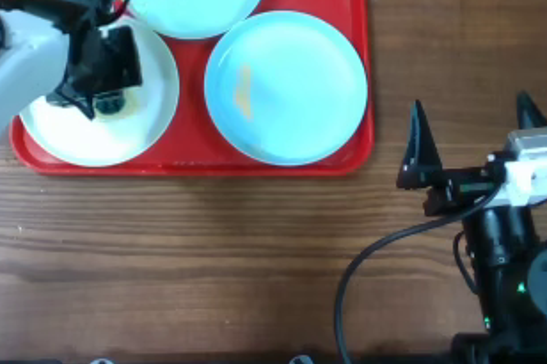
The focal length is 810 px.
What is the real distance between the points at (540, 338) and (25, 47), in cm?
43.2
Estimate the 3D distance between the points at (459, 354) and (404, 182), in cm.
15.7
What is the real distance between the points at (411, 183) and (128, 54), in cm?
29.9
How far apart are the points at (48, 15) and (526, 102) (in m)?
0.434
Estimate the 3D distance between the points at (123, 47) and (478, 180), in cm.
35.6
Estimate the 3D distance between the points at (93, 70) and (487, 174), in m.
0.361
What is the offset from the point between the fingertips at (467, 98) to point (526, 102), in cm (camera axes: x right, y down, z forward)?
4.9, 0.3, -1.3
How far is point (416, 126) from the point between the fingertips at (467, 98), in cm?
6.2
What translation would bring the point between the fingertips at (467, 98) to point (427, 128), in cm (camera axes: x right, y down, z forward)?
-4.8, 2.6, -3.2
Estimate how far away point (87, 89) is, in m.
0.804
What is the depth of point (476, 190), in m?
0.681
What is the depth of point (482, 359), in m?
0.646
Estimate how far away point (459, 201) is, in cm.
69.1
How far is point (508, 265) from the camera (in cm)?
64.0
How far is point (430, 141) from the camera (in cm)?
70.5
